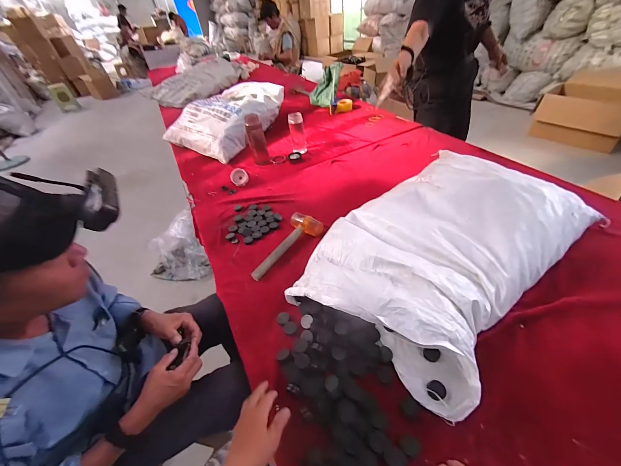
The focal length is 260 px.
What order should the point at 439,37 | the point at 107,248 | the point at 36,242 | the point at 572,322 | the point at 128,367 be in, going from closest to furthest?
the point at 36,242 → the point at 572,322 → the point at 128,367 → the point at 439,37 → the point at 107,248

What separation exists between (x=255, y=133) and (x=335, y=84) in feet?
2.54

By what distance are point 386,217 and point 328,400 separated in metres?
0.51

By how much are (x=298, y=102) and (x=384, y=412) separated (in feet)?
6.02

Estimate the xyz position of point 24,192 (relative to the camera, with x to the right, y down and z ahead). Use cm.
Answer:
(-37.8, -5.3, 34.9)

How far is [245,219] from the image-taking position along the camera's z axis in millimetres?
979

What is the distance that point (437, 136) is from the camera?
1303 mm

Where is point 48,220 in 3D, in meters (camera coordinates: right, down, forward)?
(-0.355, -0.017, 0.358)

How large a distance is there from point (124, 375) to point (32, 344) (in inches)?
10.45

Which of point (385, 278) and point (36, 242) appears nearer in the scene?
point (36, 242)

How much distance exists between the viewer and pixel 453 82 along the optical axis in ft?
4.40

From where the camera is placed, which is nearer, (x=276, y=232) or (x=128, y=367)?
(x=128, y=367)

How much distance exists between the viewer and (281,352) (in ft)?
1.96

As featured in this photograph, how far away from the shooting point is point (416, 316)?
0.52 meters

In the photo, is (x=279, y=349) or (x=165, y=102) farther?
(x=165, y=102)

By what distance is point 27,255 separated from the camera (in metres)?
0.35

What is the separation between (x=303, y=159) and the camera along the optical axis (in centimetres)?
128.7

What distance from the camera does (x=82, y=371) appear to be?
1.775 feet

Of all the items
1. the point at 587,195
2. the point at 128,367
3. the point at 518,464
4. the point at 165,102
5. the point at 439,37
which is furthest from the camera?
the point at 165,102

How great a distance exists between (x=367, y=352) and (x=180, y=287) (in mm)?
1578

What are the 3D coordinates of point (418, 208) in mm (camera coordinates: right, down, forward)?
(330, -75, 810)

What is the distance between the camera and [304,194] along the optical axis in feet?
3.45

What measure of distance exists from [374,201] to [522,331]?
50.6 cm
